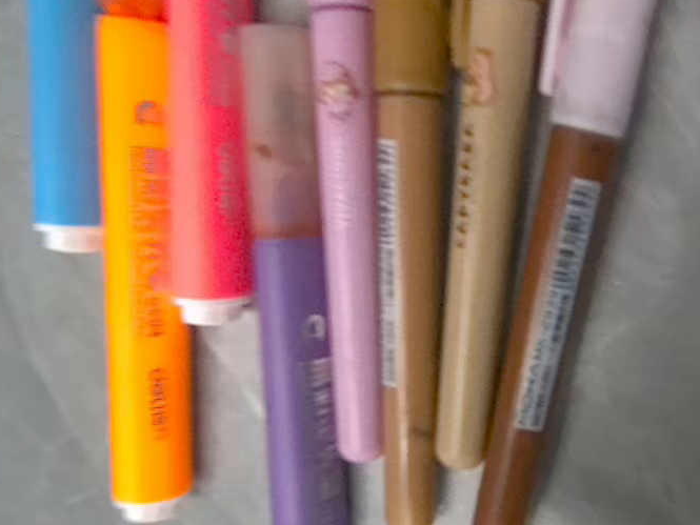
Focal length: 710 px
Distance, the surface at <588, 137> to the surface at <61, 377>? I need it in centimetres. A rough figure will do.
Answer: Just about 14 cm.
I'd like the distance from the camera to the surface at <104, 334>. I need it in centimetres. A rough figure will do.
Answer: Roughly 18 cm from the viewpoint.
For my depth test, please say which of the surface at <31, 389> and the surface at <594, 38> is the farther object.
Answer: Probably the surface at <31, 389>.
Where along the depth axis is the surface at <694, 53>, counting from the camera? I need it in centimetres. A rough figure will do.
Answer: Around 11 cm.
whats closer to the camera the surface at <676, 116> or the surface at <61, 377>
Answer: I'd say the surface at <676, 116>.
